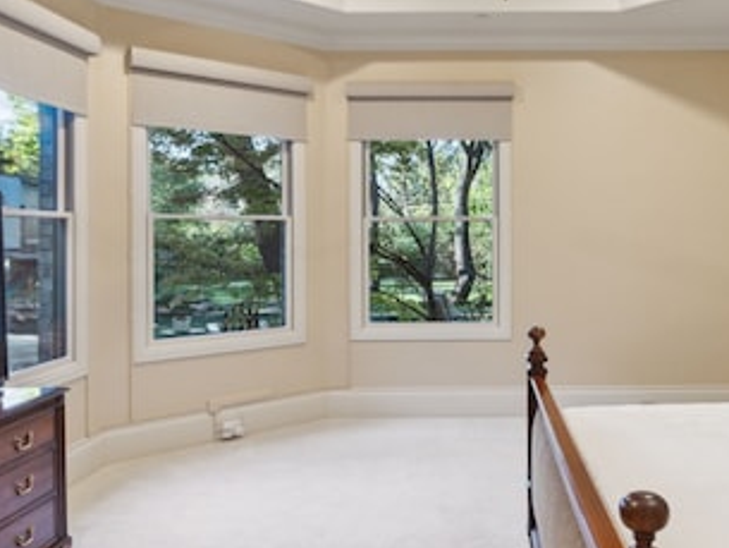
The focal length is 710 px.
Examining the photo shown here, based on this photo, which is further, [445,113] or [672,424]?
[445,113]

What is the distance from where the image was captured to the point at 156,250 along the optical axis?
455cm

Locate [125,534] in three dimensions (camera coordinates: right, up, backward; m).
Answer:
(-0.99, -1.12, -3.35)

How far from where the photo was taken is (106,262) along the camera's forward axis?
4.29m

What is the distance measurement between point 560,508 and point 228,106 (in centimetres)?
349

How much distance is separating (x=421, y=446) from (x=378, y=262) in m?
1.37

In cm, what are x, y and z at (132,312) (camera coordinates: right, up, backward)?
(-129, -21, -442)

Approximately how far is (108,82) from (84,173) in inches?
21.5

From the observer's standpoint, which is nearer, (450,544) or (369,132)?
(450,544)

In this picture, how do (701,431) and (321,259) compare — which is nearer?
(701,431)

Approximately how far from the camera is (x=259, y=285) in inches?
192

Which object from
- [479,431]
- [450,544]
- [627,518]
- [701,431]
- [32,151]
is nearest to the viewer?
[627,518]

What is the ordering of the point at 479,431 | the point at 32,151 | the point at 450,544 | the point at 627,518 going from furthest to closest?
1. the point at 479,431
2. the point at 32,151
3. the point at 450,544
4. the point at 627,518

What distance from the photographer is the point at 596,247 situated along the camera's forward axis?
15.5 ft

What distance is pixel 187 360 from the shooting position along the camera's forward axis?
15.1 ft

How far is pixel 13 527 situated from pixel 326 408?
98.2 inches

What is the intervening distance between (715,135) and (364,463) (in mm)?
3166

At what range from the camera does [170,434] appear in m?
4.53

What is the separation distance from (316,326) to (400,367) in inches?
25.3

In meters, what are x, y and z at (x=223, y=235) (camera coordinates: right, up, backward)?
(-0.86, 0.25, -4.74)

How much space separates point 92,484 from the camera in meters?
4.03

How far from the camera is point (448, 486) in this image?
364 cm

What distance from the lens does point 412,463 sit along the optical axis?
404 centimetres
